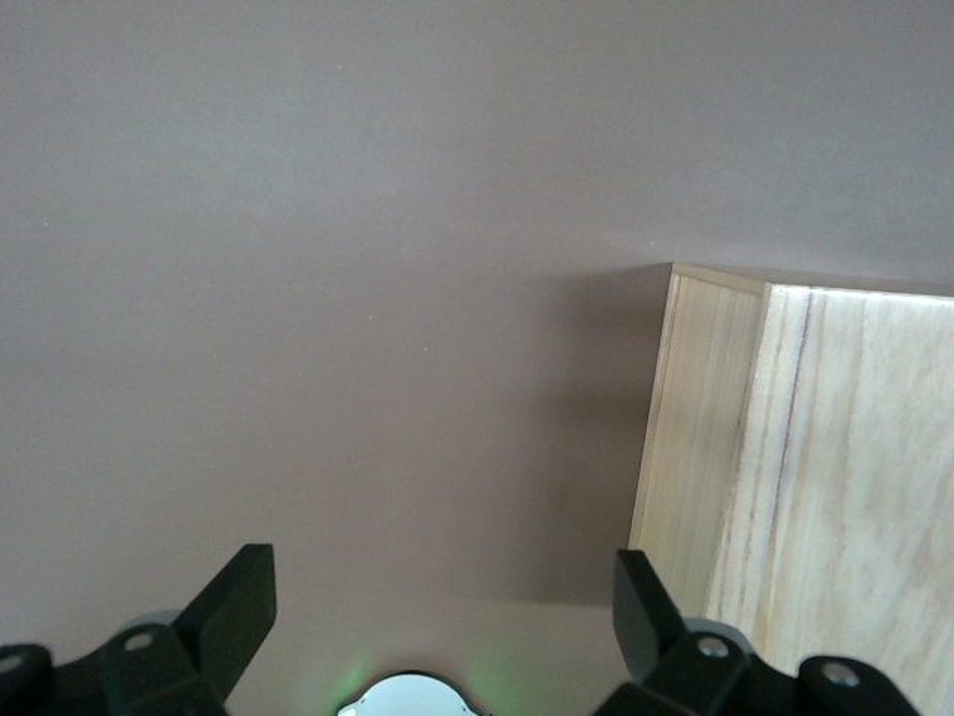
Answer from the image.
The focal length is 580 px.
[request] Is the box located at x=805, y=464 located on the left relative to the gripper in this image?
[reply] No
[request] how much further forward from the fingertips to the box located at x=805, y=464
Reply in plain English.
[reply] 10.0in from the fingertips.
